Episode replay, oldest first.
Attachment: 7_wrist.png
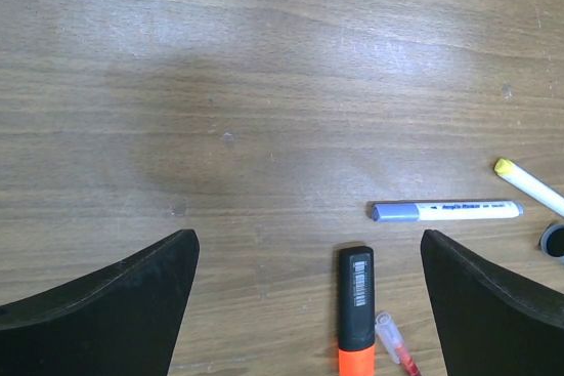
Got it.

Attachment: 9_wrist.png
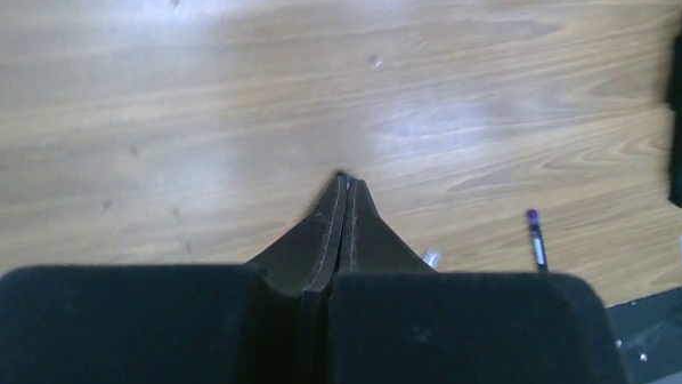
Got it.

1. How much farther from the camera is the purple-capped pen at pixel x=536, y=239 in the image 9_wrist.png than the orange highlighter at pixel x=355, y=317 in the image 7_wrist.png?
16.5 cm
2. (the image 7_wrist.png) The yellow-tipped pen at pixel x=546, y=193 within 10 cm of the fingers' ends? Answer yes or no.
no
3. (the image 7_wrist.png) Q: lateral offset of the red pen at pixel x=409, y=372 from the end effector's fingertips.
7.4 cm to the right
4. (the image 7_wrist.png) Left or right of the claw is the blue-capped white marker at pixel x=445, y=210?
right
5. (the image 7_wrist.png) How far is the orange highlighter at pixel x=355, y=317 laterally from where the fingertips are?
2.7 cm to the right
